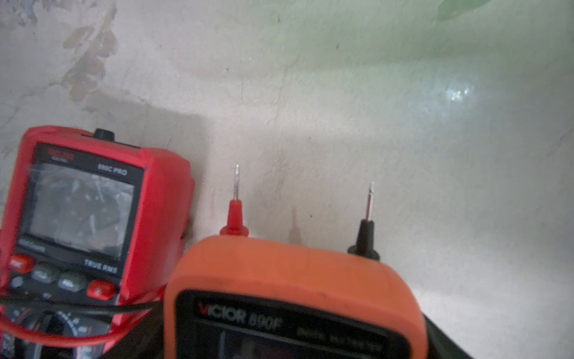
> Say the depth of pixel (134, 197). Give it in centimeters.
10.2
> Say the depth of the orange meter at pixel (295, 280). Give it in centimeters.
5.8
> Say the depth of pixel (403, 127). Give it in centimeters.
13.1
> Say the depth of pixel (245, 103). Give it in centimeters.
14.5
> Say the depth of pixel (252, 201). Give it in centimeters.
14.5
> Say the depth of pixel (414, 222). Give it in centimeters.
13.1
